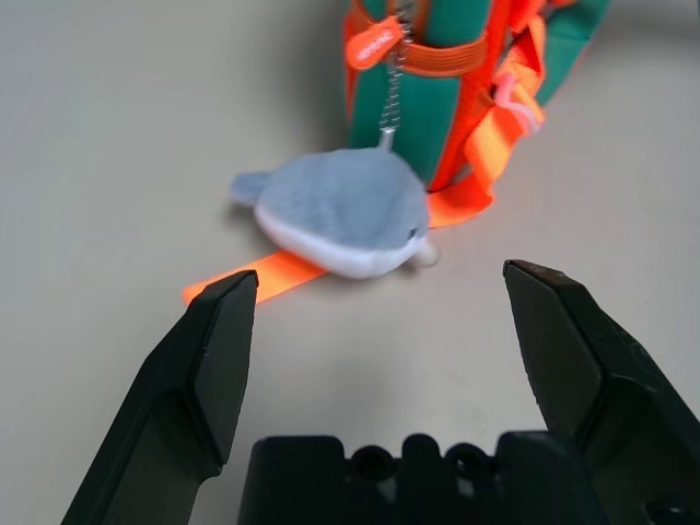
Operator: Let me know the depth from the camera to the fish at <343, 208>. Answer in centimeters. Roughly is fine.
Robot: 21 centimeters
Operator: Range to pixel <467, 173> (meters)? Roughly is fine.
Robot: 0.27 meters
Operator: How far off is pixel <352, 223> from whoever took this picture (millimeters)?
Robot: 208 millimeters
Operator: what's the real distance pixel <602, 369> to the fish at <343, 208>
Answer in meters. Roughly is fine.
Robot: 0.15 meters
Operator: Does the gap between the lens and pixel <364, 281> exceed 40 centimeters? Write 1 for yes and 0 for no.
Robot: 0
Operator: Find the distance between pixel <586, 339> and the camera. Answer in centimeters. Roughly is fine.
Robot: 8 centimeters
